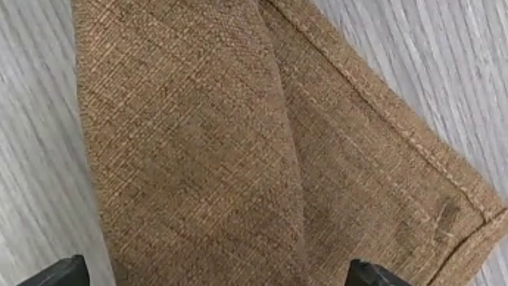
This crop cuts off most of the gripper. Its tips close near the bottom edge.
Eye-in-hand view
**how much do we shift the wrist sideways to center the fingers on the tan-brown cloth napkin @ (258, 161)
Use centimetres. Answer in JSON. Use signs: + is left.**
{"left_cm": -1.0}

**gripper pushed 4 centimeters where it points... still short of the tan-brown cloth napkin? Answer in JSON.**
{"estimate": false}

